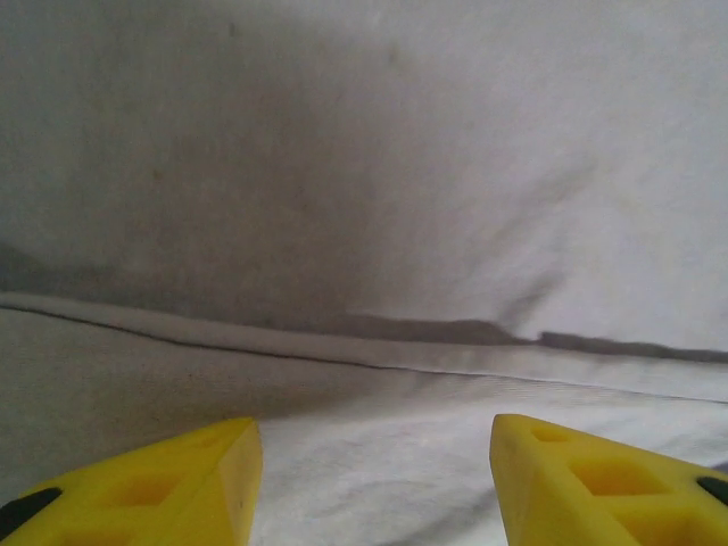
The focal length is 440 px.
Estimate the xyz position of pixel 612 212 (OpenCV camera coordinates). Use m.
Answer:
(0.088, -0.022, 0.158)

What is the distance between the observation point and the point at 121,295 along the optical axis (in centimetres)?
10.1

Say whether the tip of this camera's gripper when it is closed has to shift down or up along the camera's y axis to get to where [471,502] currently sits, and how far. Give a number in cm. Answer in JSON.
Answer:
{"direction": "down", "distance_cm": 3.8}

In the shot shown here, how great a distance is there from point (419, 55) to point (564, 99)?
0.182 feet

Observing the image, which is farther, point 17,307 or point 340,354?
point 340,354

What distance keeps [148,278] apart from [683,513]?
4.25 inches

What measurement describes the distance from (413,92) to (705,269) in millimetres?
146

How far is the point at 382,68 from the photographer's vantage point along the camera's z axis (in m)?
0.122

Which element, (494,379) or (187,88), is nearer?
(187,88)

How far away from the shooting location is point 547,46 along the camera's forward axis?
143mm

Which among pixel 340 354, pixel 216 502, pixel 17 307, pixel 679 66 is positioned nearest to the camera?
pixel 216 502

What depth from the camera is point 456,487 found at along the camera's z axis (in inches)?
5.35

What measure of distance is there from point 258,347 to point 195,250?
1.14 inches

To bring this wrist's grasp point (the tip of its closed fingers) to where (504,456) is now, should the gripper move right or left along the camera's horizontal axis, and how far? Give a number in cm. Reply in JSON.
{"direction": "right", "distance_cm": 2.5}

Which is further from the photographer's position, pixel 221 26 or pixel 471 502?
pixel 471 502

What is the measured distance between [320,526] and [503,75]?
14.4cm

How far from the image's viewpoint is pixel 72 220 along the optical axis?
97 millimetres

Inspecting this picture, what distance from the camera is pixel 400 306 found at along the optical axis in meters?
0.129

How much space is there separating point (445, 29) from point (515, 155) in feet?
0.143

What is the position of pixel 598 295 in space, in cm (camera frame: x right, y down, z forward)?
(8.3, 0.8, 15.8)

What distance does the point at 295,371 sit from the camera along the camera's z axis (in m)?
0.118

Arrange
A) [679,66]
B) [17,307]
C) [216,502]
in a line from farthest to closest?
1. [679,66]
2. [17,307]
3. [216,502]

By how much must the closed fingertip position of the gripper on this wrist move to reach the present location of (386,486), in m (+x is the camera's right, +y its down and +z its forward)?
(0.004, 0.028, 0.035)

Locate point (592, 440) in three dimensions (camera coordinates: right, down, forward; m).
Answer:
(0.038, 0.029, 0.075)

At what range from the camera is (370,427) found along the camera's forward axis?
0.127 meters

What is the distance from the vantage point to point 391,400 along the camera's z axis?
0.129 m

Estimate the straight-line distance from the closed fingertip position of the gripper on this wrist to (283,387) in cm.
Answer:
3.4
